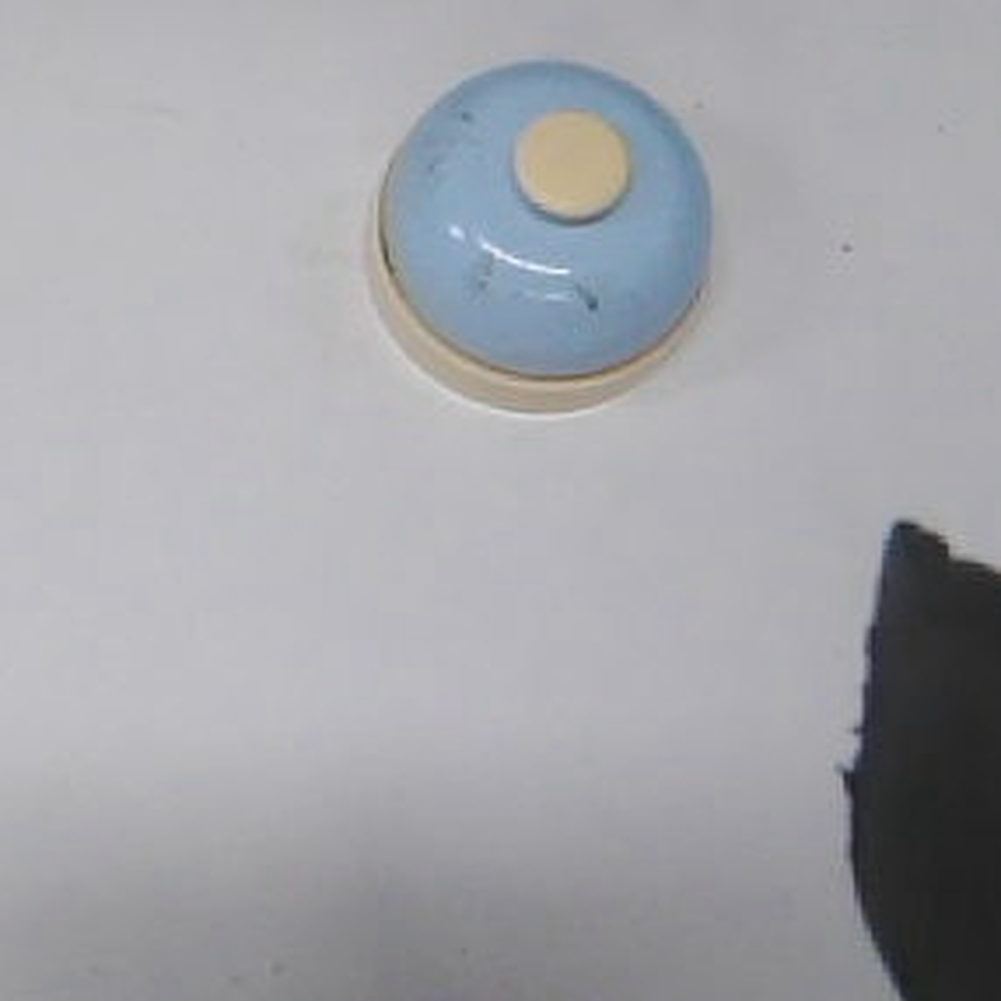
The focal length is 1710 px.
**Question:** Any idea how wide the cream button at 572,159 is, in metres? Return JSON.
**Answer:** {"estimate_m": 0.019}

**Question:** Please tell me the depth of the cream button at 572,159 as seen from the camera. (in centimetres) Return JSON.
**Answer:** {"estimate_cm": 29.1}

